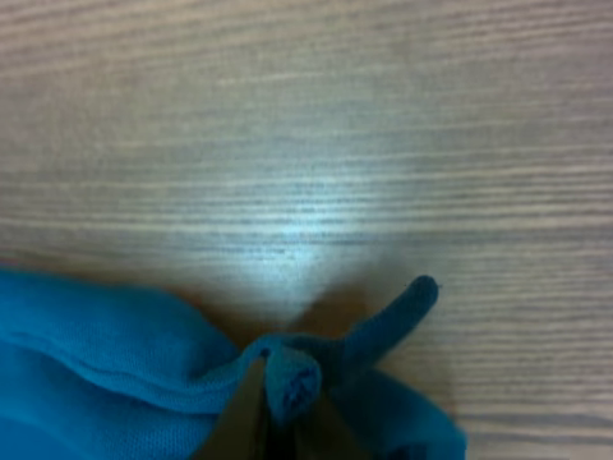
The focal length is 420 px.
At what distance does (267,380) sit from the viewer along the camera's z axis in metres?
0.08

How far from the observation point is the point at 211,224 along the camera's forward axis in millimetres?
212

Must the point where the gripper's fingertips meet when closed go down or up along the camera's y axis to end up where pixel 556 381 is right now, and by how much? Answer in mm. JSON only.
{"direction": "down", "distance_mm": 35}

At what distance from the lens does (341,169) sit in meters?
0.21

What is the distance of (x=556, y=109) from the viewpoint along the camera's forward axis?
0.21 meters

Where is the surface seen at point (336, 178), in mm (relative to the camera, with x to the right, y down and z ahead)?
(15, -26, 210)

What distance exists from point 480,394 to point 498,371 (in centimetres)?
1.4

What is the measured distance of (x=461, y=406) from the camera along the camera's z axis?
197 millimetres

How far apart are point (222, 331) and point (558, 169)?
18.1 cm

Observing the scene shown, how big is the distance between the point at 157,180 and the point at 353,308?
4.76 inches

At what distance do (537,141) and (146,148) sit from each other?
0.650ft

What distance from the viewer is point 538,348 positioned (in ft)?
0.65

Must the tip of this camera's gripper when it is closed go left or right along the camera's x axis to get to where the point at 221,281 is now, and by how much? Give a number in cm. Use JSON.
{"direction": "left", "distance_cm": 3.7}

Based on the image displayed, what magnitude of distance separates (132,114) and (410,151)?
14.9cm

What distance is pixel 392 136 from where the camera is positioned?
211mm

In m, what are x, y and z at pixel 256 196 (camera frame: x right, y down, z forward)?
(-0.026, -0.017, 0.212)

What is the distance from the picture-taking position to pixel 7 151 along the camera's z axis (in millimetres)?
222

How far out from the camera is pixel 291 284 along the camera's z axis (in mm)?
207

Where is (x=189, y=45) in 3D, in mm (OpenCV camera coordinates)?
(-64, -101, 222)

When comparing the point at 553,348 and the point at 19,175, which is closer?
the point at 553,348

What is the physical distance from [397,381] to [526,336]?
63 millimetres

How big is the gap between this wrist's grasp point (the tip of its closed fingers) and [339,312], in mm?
112

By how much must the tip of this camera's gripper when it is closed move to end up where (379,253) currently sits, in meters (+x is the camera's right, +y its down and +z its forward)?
(0.042, -0.023, 0.111)
